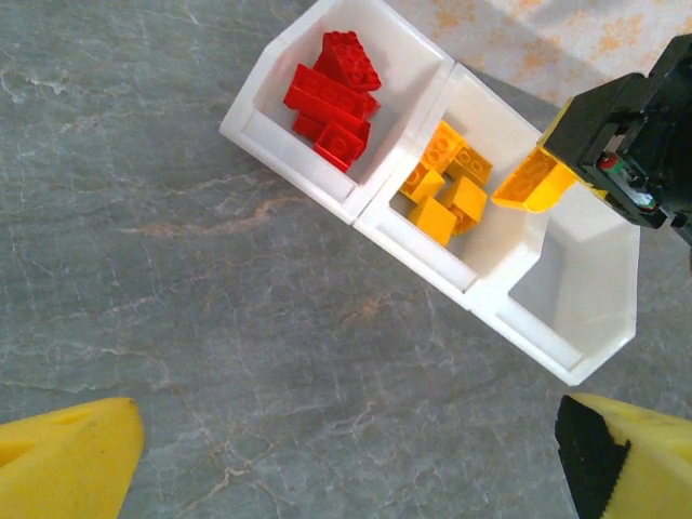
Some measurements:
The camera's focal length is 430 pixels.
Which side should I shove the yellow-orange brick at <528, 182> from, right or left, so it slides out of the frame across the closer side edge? left
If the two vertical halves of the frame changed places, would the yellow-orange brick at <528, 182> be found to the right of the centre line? no
